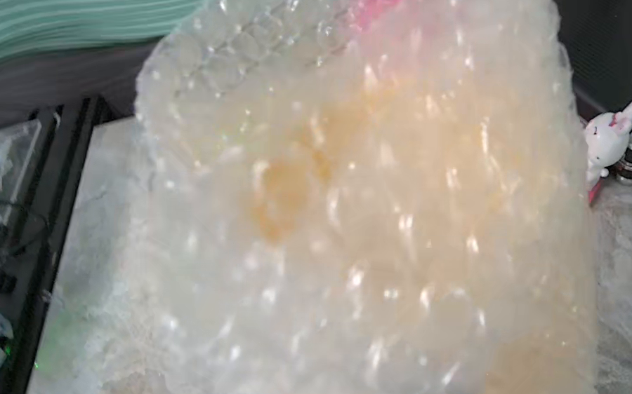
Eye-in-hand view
I need the actual distance from the spot at (70, 129) to the spot at (631, 361), not the on-screen one.
[A] 2.61 meters
[B] 1.27 meters
[C] 0.62 meters
[D] 5.37 meters
-> [C] 0.62 meters
How far back is the spot at (70, 129) relative to the spot at (607, 216), as seen by the camera?
[A] 0.46 meters
[B] 0.25 meters
-> [B] 0.25 meters
Could you estimate how far the spot at (113, 390) is from the camera?
[A] 0.10 meters
[B] 0.05 meters
[C] 0.21 meters
[D] 0.41 meters
-> [D] 0.41 meters
